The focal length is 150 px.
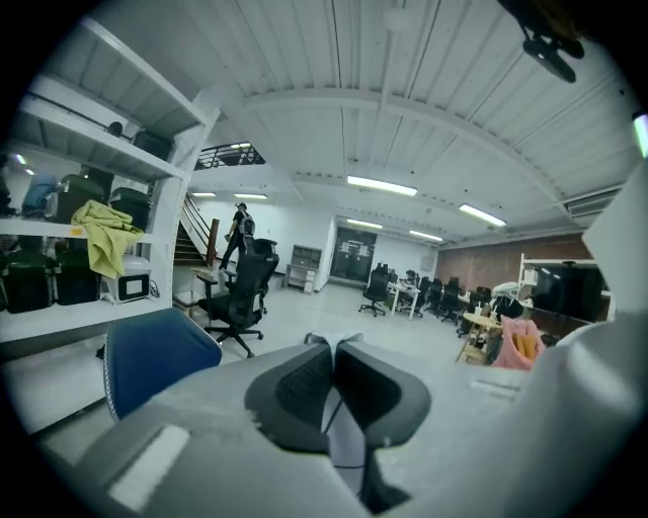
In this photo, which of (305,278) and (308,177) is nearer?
(308,177)

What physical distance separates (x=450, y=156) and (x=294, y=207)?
12.794ft

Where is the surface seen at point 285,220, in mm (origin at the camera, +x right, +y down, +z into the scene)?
(-1348, -1353, 4328)

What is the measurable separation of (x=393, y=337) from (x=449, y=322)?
102.29 inches

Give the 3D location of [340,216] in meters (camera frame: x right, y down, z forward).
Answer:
(0.338, -1.634, 4.878)

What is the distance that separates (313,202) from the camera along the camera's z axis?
14.029ft

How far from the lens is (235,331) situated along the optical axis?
1.313m

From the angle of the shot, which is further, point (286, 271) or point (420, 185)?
point (286, 271)

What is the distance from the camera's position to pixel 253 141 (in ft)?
5.846

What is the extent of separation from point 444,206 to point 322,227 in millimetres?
3176

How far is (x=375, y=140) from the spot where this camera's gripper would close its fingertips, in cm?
247.4

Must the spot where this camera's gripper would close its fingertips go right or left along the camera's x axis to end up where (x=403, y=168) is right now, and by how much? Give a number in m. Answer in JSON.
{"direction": "right", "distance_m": 1.234}

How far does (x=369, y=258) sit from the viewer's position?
5128mm

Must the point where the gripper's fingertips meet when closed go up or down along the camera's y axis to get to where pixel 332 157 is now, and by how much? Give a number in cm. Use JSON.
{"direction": "up", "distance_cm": 196.3}

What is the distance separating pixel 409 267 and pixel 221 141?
24.023 feet

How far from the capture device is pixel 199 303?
116.2 cm

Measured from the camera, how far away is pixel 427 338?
2382 millimetres

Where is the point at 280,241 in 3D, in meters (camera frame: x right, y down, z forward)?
(-1.466, -0.719, 4.372)

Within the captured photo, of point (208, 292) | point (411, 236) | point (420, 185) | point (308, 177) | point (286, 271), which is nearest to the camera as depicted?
point (208, 292)

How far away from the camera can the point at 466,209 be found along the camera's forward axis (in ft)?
7.055

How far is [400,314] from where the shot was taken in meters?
3.726

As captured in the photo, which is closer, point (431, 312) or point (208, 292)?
point (208, 292)

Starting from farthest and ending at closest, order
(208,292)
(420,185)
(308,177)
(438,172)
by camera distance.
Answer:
(308,177)
(420,185)
(438,172)
(208,292)

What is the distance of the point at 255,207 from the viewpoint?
433.3 cm

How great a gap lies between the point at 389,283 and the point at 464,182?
2.698 meters

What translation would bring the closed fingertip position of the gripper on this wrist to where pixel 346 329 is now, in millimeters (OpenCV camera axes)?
(258, 991, 2270)

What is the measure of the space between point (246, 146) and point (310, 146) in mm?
2839
